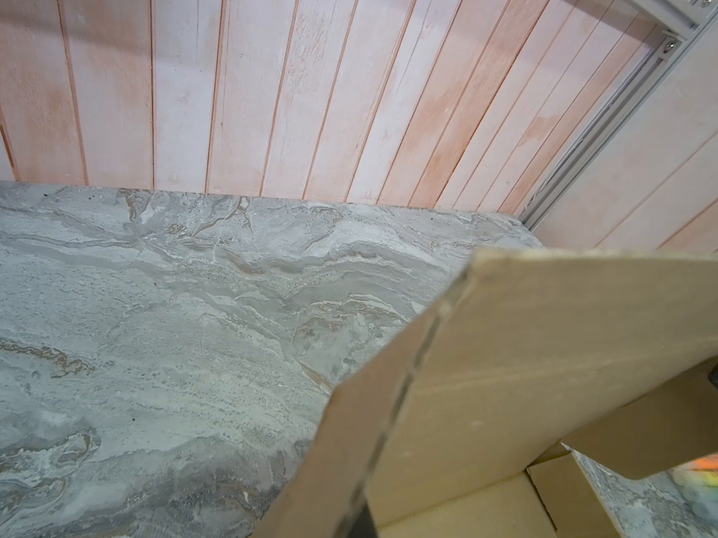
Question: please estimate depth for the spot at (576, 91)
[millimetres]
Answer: 647

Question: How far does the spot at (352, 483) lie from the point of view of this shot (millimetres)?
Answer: 71

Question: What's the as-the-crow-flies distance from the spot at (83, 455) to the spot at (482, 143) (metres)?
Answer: 0.669

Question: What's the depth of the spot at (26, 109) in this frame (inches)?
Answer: 12.5

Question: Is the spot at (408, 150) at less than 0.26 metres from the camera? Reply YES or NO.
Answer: NO

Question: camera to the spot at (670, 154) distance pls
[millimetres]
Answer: 645

